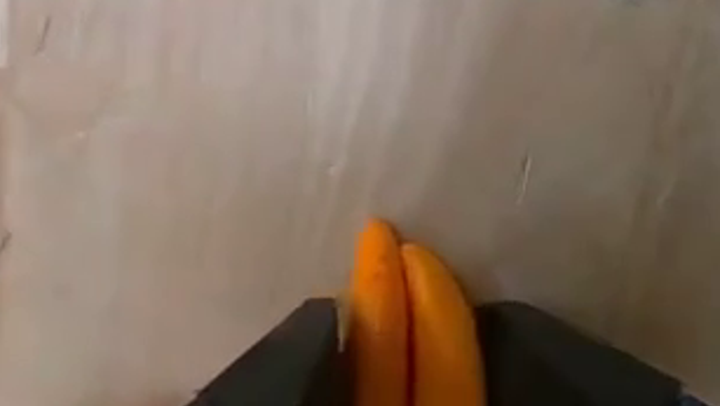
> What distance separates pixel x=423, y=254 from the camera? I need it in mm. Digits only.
105
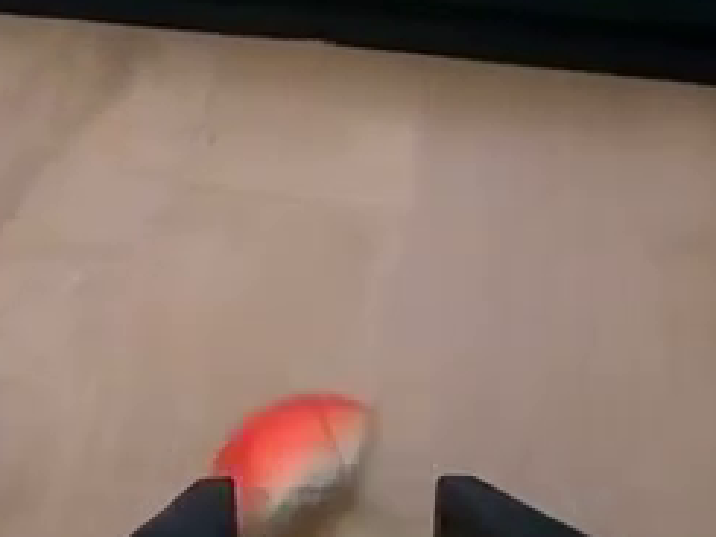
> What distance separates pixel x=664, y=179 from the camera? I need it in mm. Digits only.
179
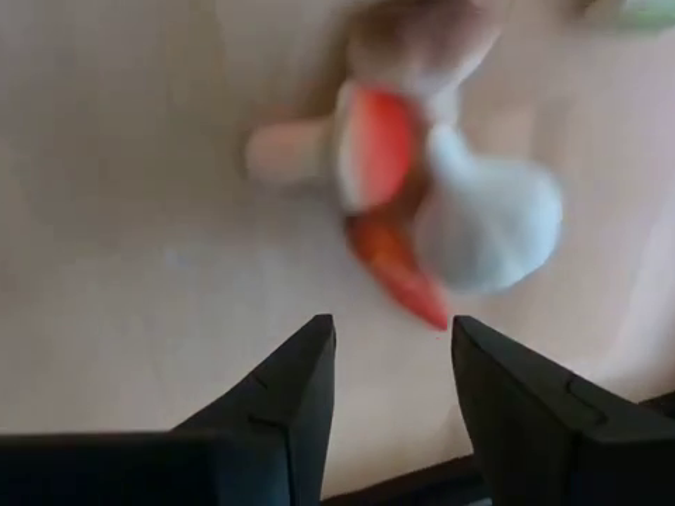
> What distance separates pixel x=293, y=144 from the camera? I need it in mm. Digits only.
102
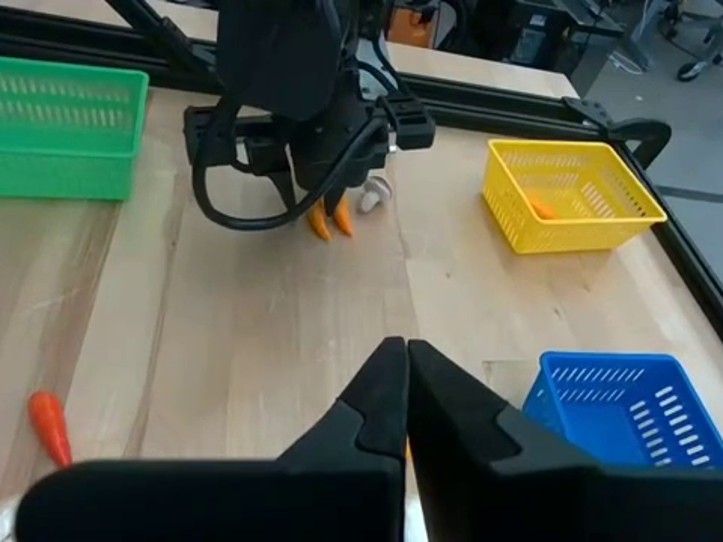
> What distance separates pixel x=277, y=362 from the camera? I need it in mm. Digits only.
338
